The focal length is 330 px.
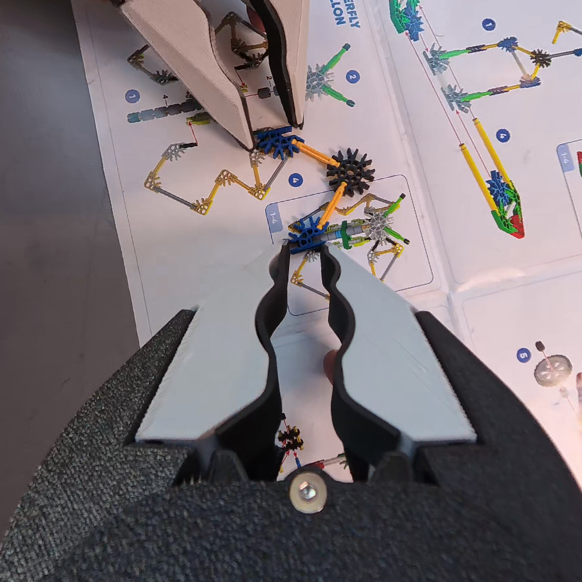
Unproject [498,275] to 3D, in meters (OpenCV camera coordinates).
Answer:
(0.100, -0.007, 0.152)

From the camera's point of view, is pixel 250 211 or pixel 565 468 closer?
pixel 565 468

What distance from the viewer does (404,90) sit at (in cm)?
15.8

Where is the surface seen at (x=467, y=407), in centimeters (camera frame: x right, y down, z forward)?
(3.7, 2.4, 6.8)

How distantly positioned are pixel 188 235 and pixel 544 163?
17.7 cm

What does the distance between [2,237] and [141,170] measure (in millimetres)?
69

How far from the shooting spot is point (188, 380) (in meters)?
0.077

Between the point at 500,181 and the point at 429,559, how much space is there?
0.165 m

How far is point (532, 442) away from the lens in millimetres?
61

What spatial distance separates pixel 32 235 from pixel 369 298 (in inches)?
6.10

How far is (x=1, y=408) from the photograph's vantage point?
151 millimetres

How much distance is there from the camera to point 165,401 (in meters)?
0.073

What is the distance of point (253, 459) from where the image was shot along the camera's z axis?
0.488 ft

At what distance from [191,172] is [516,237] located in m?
0.159

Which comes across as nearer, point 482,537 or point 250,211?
point 482,537

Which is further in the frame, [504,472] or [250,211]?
[250,211]

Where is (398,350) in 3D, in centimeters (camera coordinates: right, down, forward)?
(2.8, 1.5, 8.2)

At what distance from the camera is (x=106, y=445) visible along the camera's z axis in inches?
2.56

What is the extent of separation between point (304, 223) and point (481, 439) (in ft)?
0.377

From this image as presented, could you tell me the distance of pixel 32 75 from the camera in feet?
0.529

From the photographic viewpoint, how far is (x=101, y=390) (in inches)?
3.02
